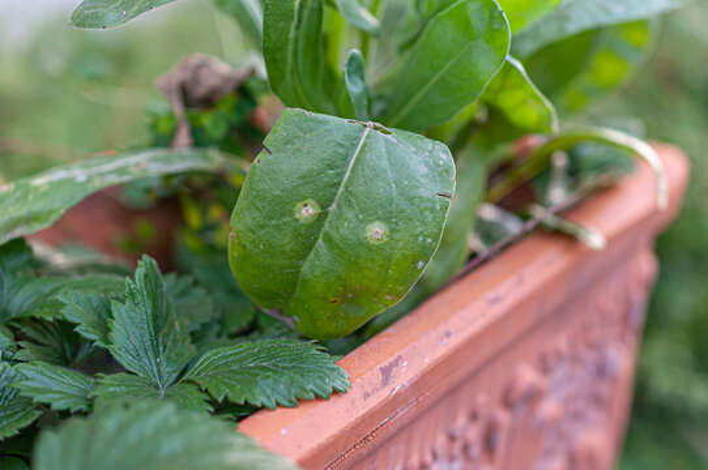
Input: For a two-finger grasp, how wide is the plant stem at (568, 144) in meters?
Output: about 0.007 m
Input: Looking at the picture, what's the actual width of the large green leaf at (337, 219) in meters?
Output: about 0.068 m
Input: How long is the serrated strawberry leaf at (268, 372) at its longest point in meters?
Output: about 0.047 m
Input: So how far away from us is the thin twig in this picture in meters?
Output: about 0.362 m
